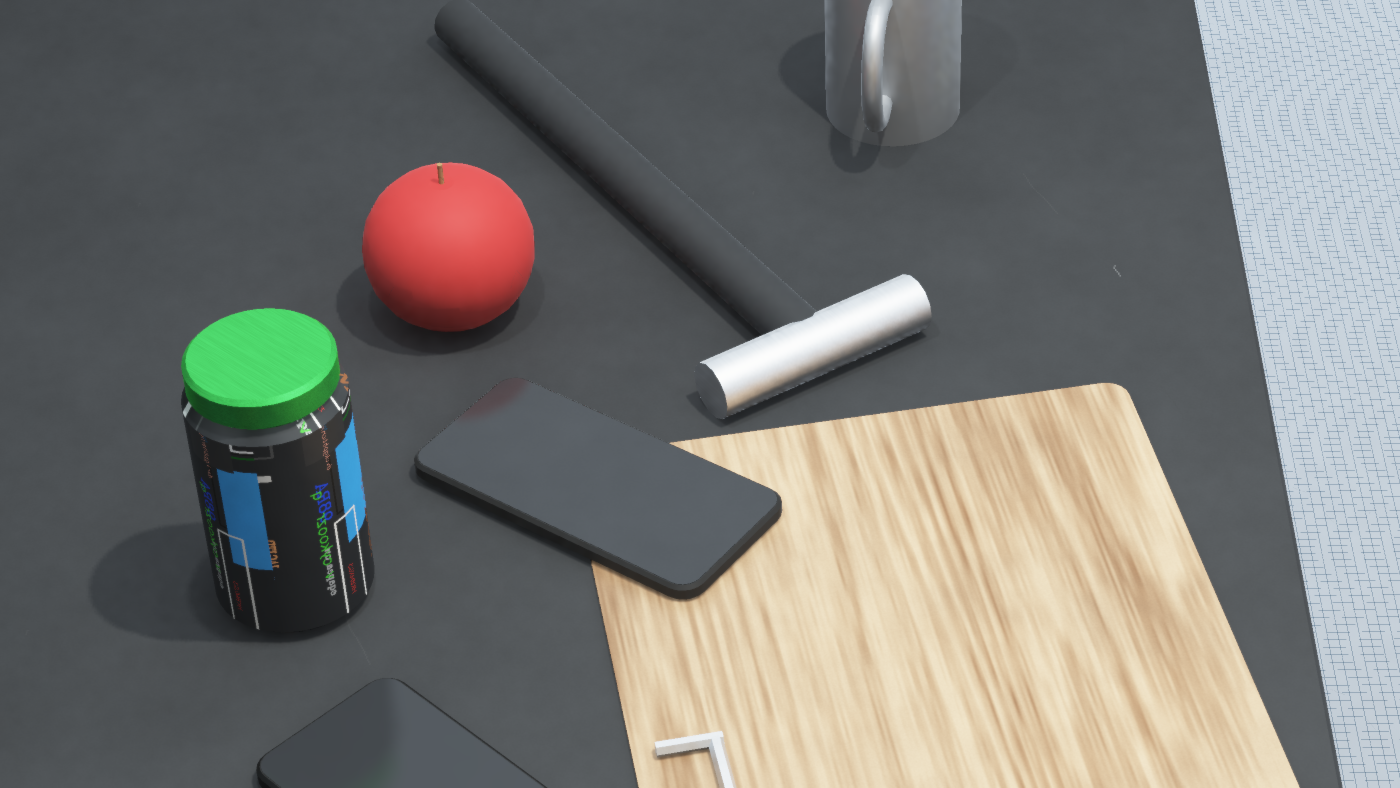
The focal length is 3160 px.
> Depth to the mug at (893, 68), please.
(A) 14.35 m
(B) 6.79 m
(C) 1.52 m
(D) 3.21 m
(C) 1.52 m
> depth from camera for pixel (327, 751)
(A) 2.66 m
(B) 1.24 m
(B) 1.24 m
> Camera distance of the jar at (277, 470)?
(A) 2.07 m
(B) 1.24 m
(B) 1.24 m
> Of the two, the phone at (599, 487) and pixel (1389, 264), which one is farther back?
(A) the phone at (599, 487)
(B) pixel (1389, 264)
(B) pixel (1389, 264)
